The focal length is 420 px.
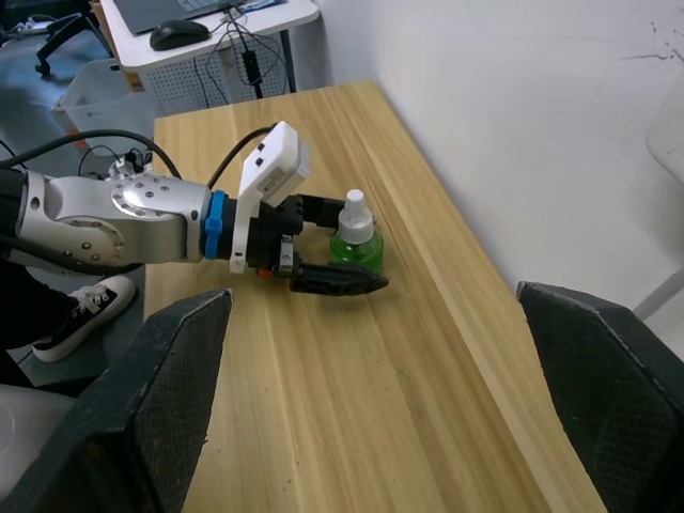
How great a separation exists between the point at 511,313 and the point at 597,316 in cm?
27.8

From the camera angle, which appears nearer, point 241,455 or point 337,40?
point 241,455

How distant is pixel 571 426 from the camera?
3.23 inches

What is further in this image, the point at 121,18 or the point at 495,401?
the point at 121,18

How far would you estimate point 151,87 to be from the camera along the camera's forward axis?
998 mm

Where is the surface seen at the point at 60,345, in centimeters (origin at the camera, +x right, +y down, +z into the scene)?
(-66.7, 21.7, 97.2)

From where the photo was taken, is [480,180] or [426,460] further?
[480,180]

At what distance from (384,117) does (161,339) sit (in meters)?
0.500

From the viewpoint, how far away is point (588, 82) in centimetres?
27.3

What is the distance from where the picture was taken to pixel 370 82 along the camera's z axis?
59.1 centimetres

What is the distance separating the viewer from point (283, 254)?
320 millimetres

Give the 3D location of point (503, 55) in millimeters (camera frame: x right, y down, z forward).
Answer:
(138, -170, 355)

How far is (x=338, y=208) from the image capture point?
0.371 m

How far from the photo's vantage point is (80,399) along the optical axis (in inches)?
2.47

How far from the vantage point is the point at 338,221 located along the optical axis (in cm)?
36.3

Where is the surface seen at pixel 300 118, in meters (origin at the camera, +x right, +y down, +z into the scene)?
(-0.055, -0.177, 0.544)

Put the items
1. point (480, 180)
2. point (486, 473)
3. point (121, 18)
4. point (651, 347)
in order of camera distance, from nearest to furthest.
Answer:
point (651, 347) → point (486, 473) → point (480, 180) → point (121, 18)

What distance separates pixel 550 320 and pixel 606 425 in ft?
0.082

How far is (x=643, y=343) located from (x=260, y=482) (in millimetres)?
259

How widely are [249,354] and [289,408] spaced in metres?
0.055

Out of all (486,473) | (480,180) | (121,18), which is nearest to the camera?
(486,473)

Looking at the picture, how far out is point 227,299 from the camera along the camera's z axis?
0.101 m

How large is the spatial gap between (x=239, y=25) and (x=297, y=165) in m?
0.646
